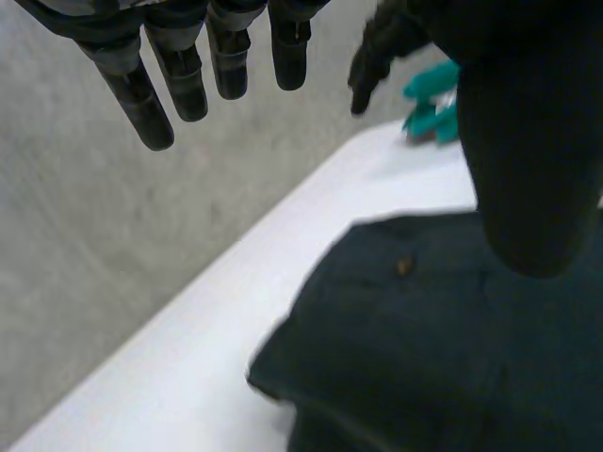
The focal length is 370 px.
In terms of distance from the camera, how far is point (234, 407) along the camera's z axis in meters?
0.349

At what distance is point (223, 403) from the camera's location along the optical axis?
361mm

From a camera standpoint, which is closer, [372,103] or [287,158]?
[287,158]

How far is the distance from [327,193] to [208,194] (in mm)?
219

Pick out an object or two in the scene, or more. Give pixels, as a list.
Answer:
- folded cloth (443, 347)

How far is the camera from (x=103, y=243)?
0.570 metres

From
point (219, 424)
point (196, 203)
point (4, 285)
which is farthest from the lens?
point (196, 203)

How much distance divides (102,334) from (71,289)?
8.4 centimetres

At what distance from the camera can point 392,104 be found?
102.2 centimetres

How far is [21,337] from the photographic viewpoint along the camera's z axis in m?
0.504

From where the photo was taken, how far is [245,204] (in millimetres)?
732

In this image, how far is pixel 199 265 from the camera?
669 mm

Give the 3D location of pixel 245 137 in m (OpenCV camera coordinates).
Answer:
(-0.113, -0.183, 0.734)

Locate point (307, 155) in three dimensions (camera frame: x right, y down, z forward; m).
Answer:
(0.012, -0.165, 0.835)

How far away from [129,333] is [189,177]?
0.281m

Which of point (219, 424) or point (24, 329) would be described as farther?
point (24, 329)

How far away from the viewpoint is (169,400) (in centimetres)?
41.2

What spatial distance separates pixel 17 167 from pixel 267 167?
0.415m
